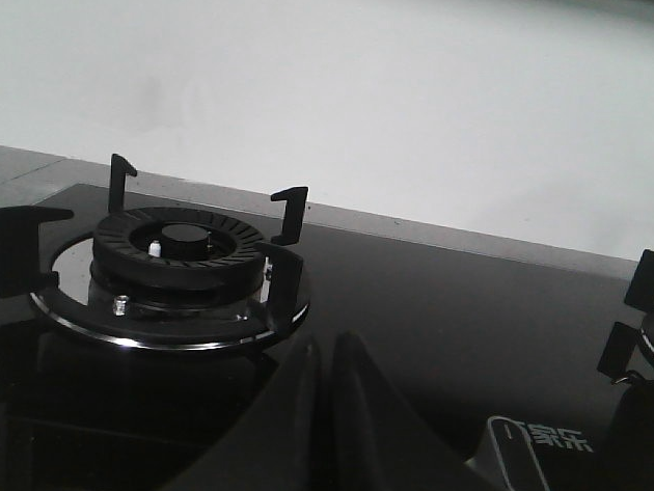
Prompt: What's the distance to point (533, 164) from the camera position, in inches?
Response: 23.2 inches

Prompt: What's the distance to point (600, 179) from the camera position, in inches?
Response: 23.5 inches

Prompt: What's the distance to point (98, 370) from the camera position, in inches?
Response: 10.1 inches

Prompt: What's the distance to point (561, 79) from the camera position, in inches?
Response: 21.9 inches

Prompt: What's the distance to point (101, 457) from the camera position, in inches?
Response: 8.2 inches

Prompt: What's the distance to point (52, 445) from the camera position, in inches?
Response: 8.2 inches

